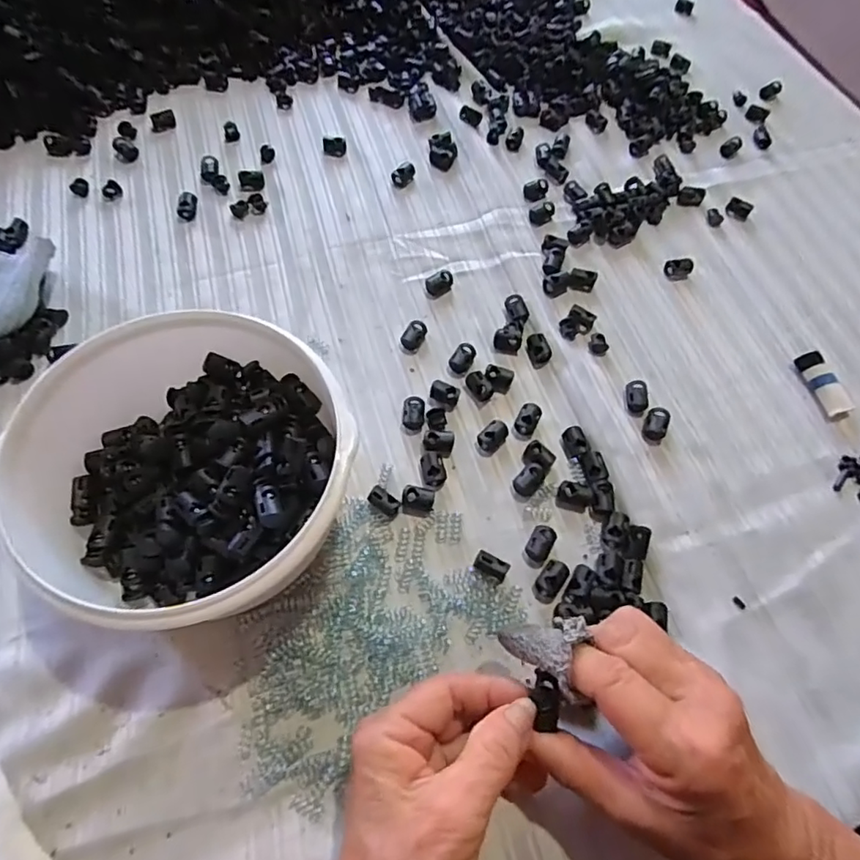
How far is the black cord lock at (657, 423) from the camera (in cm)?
36.1
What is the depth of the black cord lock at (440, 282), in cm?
41.3
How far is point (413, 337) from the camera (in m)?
0.38
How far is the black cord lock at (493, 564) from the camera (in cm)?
31.7
